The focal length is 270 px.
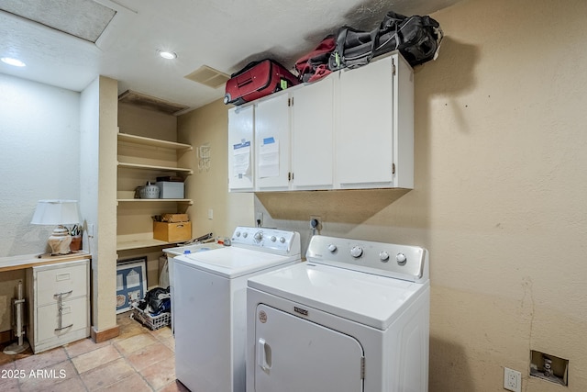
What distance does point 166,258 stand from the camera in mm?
3477

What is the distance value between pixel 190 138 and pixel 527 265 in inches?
140

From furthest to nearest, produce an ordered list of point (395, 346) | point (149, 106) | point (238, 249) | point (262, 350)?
point (149, 106)
point (238, 249)
point (262, 350)
point (395, 346)

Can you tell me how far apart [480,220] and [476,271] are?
28cm

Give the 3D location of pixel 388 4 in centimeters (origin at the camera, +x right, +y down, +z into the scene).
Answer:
(55, -111, 155)

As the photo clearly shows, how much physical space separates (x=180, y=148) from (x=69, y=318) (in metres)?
2.19

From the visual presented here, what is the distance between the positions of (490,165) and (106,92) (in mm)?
3175

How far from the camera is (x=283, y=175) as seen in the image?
196 cm

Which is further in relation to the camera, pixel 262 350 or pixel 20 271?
pixel 20 271

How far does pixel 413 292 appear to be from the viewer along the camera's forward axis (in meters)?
1.32

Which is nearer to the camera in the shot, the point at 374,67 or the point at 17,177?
the point at 374,67

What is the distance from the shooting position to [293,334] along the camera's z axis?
1248mm

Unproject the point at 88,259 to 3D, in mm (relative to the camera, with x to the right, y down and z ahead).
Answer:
(-2006, 619, 2637)

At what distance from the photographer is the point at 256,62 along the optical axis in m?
2.12

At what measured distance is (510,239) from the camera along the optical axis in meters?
1.39

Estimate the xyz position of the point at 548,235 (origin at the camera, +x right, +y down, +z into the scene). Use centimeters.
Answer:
(123, 19, 130)

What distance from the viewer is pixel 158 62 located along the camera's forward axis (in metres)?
2.29

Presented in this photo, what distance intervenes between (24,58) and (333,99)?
2.56m

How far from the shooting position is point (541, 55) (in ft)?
4.34

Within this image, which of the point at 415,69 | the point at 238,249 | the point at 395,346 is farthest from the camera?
the point at 238,249

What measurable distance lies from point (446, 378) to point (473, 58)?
6.01 feet

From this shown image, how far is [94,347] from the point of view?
8.13 ft

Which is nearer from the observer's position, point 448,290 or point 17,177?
point 448,290
